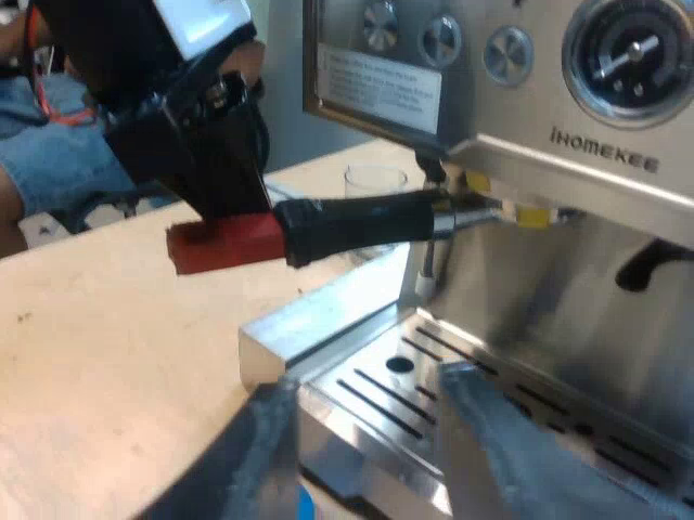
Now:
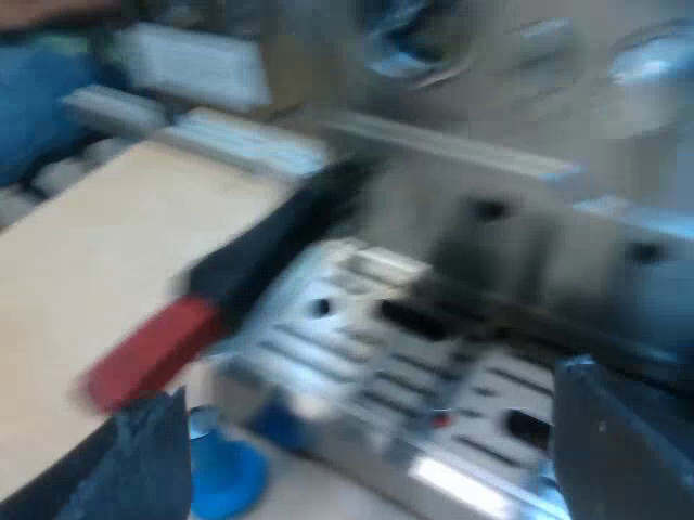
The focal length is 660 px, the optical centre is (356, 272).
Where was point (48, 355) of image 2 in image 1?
[95, 358]
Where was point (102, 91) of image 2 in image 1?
hidden
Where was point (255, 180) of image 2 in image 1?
hidden
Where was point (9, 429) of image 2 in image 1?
[41, 418]
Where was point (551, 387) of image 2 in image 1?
[631, 492]
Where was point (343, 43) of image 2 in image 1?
[562, 76]
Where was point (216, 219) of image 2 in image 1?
[284, 273]
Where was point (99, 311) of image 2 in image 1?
[155, 328]
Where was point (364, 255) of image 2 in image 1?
[443, 328]
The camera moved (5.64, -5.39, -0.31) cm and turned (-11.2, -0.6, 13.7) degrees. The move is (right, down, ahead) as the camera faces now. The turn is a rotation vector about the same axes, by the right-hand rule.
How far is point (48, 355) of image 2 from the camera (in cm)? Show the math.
Match in image 1: (95, 358)
Lens distortion: small
With the camera's turn undone = (95, 358) rotated by (11.2, 0.6, -13.7) degrees = (119, 287)
Parallax in x = 119 − 48 = 71 px
Pixels from centre = 119 − 356 = -237 px
Depth = (focal length × move right − pixels from centre × move ahead) / parallax = (660 × 5.64 − (-237) × (-0.31)) / 71 = (3722.4 − 73.47) / 71 = 3648.93 / 71 = 51.4 cm
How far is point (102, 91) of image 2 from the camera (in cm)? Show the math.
Match in image 1: hidden, so can't triangulate
Depth by eye ≈ 79.5 cm
